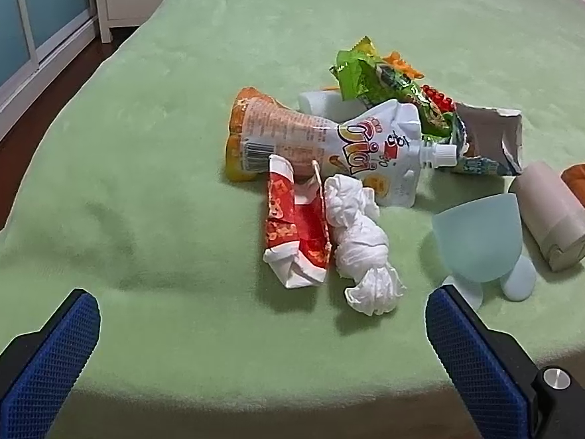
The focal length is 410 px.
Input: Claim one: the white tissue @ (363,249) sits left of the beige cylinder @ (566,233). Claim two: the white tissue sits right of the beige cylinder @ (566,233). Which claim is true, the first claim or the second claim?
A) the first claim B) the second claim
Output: A
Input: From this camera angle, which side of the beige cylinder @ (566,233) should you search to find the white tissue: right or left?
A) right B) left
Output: B
